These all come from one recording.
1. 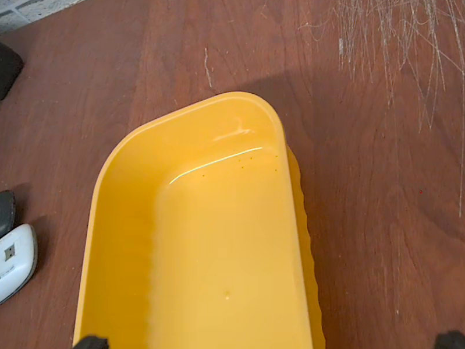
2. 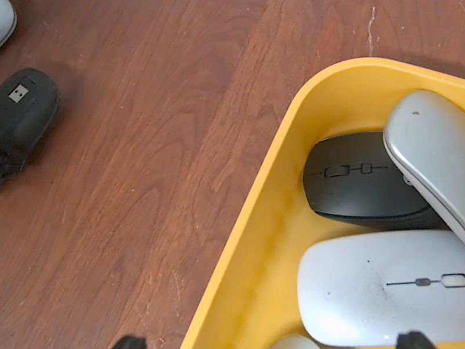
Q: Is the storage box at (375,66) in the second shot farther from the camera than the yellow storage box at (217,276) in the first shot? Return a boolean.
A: false
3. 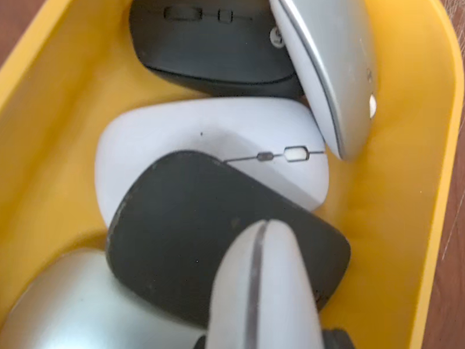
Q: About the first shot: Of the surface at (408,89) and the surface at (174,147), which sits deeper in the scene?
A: the surface at (174,147)
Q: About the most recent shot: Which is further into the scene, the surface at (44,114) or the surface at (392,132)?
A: the surface at (392,132)
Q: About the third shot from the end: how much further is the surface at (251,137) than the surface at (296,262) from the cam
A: 10 cm
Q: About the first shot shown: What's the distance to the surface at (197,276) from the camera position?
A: 33 cm
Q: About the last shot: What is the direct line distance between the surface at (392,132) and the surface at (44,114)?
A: 16 cm
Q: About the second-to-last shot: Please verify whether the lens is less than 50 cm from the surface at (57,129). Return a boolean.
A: true
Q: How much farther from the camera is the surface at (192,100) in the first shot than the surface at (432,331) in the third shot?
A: 17 cm
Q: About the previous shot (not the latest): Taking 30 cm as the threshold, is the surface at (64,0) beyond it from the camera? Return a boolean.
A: true
